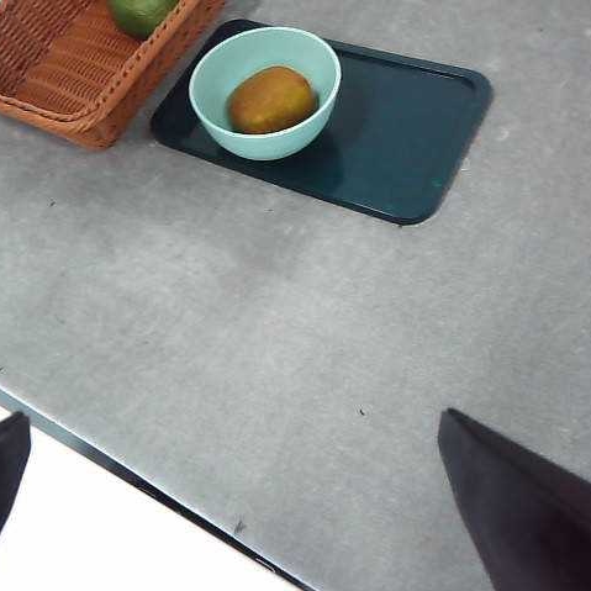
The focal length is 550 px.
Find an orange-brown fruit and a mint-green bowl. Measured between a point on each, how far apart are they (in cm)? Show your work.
Orange-brown fruit: pixel (272, 99), depth ≈ 44.6 cm
Mint-green bowl: pixel (249, 56), depth ≈ 48.2 cm
Offset across the image ≈ 5.2 cm
Depth offset = 48.2 - 44.6 = 3.6 cm
Distance = √(offset across the image² + depth offset²) = √(5.2² + 3.6²) = 6.3 cm
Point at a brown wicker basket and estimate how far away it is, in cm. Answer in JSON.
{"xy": [66, 62], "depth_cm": 57.0}
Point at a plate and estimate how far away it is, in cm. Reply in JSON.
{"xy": [404, 137], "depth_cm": 46.2}
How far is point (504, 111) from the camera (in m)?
0.460
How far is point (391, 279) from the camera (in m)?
0.410
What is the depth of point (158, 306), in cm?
43.3
